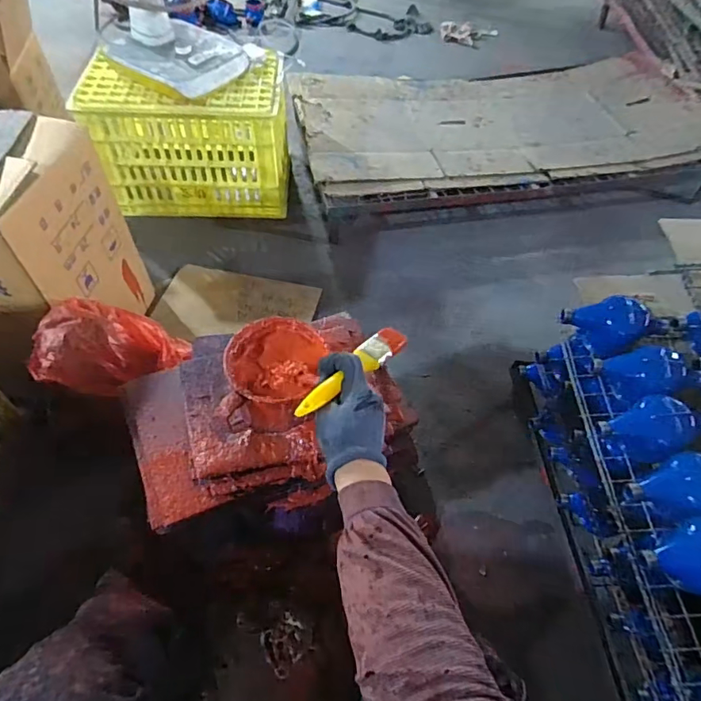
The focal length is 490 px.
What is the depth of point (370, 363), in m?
0.543
